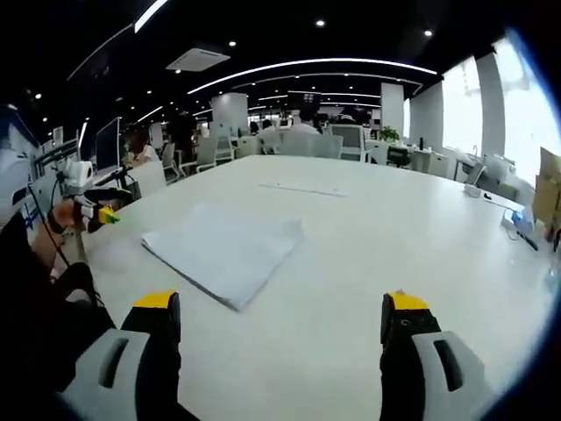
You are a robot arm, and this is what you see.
Input: What's the 3D distance pixel x=437, y=217 to pixel x=137, y=162? Use a full sentence.
Output: The real-world distance between pixel x=437, y=217 and pixel x=137, y=162 is approximately 9.5ft.
Input: Which is at less depth: pixel x=326, y=98 or pixel x=195, y=165? Use a full sentence.
Output: Of pixel x=326, y=98 and pixel x=195, y=165, nearest the camera position is pixel x=195, y=165.
Input: How far from the camera would you say pixel x=437, y=217 is? Use a full sentence.
Output: From where the picture was taken, pixel x=437, y=217 is about 1.3ft away.
Input: What is the depth value of pixel x=137, y=162? Use a full sentence.
Output: From where the picture was taken, pixel x=137, y=162 is about 6.1ft away.
Input: Pixel x=378, y=96 — depth? Use a full sentence.
Output: From the viewpoint of this photo, pixel x=378, y=96 is 15.8ft away.
Input: I'd like to know which is nearer the camera: pixel x=212, y=100 or pixel x=149, y=159. Use a full sentence.
Output: Of pixel x=212, y=100 and pixel x=149, y=159, the camera is closer to pixel x=149, y=159.
